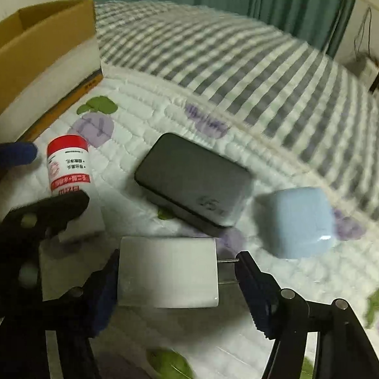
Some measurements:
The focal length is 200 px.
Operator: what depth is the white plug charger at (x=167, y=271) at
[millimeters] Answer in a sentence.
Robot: Its depth is about 93 millimetres.
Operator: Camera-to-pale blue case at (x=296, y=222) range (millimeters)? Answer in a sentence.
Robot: It's about 115 millimetres away.
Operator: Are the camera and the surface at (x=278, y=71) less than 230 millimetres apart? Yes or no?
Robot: yes
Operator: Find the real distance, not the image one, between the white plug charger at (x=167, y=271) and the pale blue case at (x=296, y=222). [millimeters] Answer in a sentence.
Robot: My estimate is 85 millimetres.
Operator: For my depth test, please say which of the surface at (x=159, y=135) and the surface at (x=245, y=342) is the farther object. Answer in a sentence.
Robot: The farther one is the surface at (x=159, y=135).
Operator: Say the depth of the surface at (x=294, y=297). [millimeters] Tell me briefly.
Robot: 69 millimetres or so.
